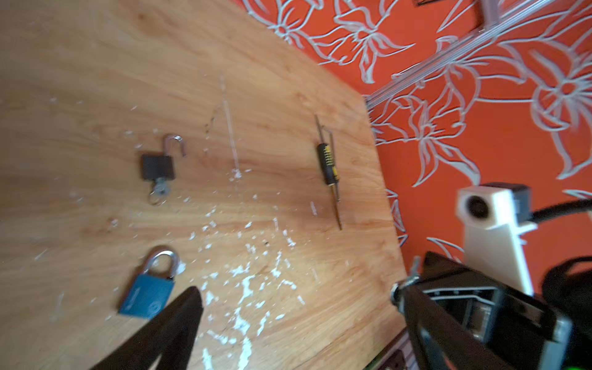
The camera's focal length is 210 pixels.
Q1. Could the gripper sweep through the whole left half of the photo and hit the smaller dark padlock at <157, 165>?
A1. yes

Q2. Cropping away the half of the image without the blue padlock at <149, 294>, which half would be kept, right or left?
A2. left

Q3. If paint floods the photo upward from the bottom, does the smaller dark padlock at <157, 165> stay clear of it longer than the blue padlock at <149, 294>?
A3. yes

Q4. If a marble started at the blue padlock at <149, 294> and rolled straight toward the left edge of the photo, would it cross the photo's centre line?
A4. no

